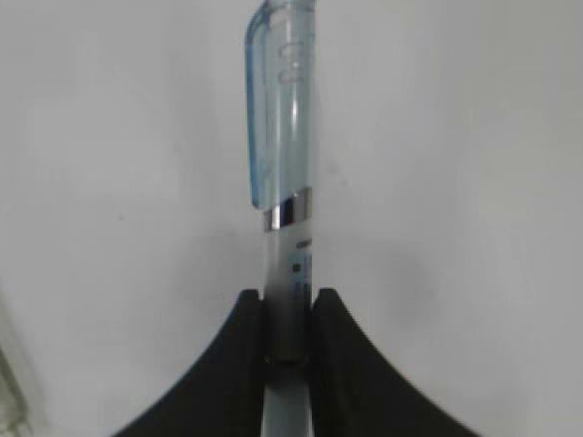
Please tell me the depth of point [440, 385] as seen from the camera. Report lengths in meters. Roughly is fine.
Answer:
0.18 meters
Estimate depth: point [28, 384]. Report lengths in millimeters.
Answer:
180 millimeters
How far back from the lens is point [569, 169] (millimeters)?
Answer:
166 millimeters
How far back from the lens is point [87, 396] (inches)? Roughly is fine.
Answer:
7 inches
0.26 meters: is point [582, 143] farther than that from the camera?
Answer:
no
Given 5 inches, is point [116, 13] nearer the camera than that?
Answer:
no
